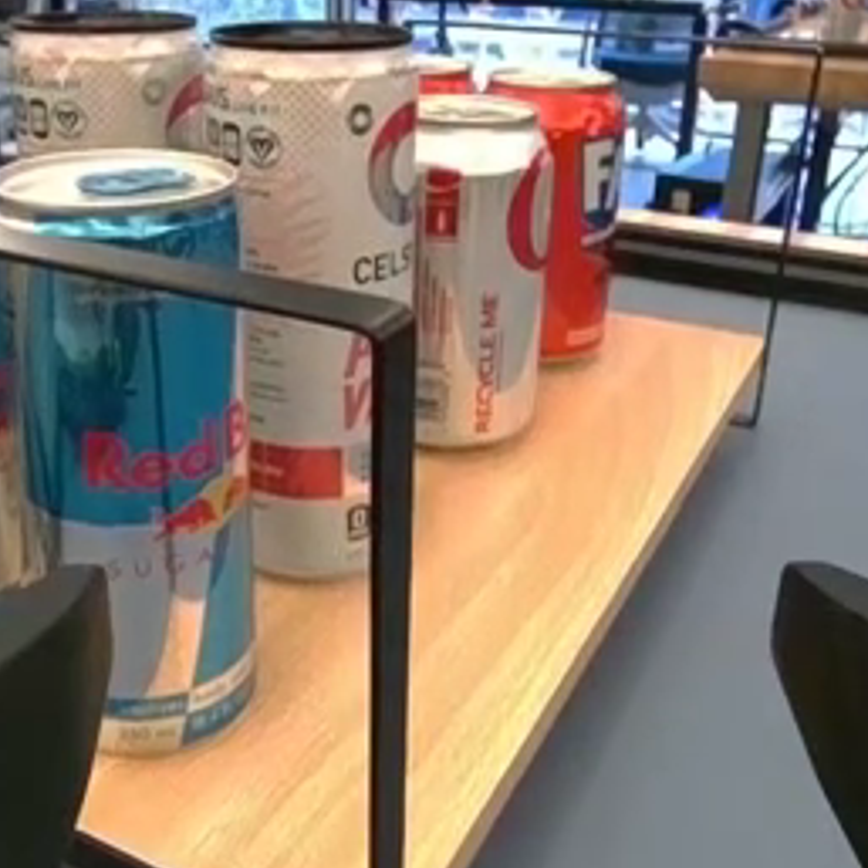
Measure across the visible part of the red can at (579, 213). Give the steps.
Physical size ≈ 12.0 cm
Edges: (552, 72), (603, 337)
Size in the image = √((603 − 552)² + (337 − 72)²) = 270 px
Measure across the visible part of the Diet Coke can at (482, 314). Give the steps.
Physical size ≈ 12.6 cm
Edges: (482, 96), (482, 444)
Size in the image = 444 − 96 = 348 px
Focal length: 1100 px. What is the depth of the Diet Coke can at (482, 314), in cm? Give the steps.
Distance = focal length × physical size ÷ size in the image = 1100 × 12.6 ÷ 348 = 39.8 cm
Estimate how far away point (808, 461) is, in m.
0.515
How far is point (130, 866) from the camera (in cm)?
23.6
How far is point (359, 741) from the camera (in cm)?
26.8
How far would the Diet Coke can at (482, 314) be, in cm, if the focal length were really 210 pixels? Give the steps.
Distance = focal length × physical size ÷ size in the image = 210 × 12.6 ÷ 348 = 7.6 cm
